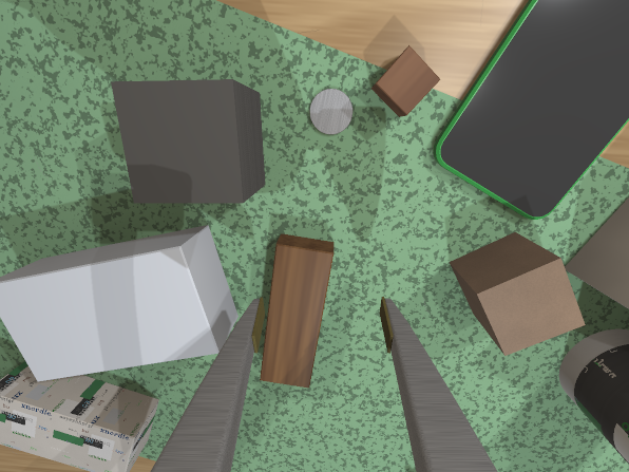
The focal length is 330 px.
Is the surface at <245, 191> at less than 74 mm from the camera?
[A] Yes [B] No
[B]

Along the viewing direction, how far away is the box near <118, 305>?
[A] 178 mm [B] 345 mm
[A]

Need the closer of the block near <296, 308> and the cube near <405, 82> to the camera.
[A] the cube [B] the block
[A]

Camera distance of the surface at <46, 259>?
[A] 377 mm [B] 677 mm [C] 210 mm [D] 1216 mm
[C]

What's the spatial distance between the surface at <46, 259> and the box near <118, 305>?
[A] 161 mm [B] 75 mm
[B]

Of the surface at <37, 213> and the coin near <330, 111>, which sits deeper in the scene?
[A] the coin near <330, 111> [B] the surface at <37, 213>
[B]

What is the distance between the camera and the phone near <554, 94>?
[A] 112 mm [B] 163 mm
[B]

